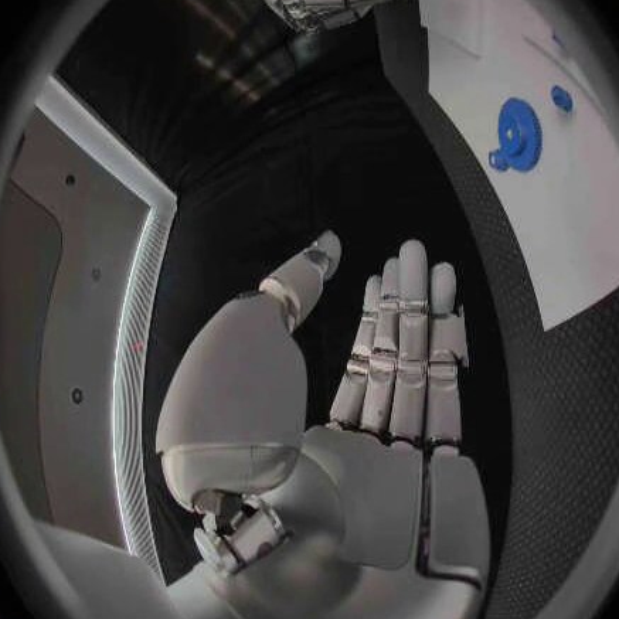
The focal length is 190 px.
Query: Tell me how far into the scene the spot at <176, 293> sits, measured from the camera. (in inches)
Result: 48 in or so.
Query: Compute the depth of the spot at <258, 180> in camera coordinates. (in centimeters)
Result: About 108 cm.
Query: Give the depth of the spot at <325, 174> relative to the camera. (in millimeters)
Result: It's roughly 870 mm from the lens.
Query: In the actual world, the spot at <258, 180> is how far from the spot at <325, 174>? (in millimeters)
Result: About 458 mm apart.
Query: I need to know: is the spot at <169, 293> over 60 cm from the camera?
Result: Yes
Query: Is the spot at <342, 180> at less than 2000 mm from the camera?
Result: Yes
